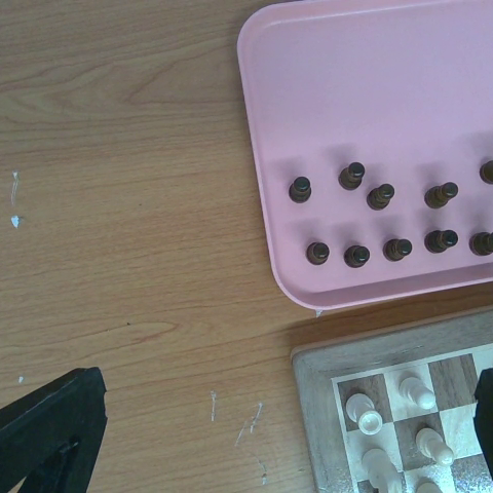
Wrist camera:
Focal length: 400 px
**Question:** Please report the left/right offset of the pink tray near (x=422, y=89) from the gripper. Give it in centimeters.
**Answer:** Right by 9.8 centimeters

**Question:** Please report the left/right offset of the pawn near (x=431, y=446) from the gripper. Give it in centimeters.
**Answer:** Right by 8.5 centimeters

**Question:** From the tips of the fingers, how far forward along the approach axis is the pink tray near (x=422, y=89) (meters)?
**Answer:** 0.247 meters

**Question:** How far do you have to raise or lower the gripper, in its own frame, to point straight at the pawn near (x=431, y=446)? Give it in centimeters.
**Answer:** Down by 13.6 centimeters

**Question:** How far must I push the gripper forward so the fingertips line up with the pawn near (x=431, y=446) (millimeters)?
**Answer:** 95 millimeters

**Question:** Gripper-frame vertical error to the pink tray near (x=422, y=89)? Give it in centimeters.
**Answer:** Up by 5.4 centimeters

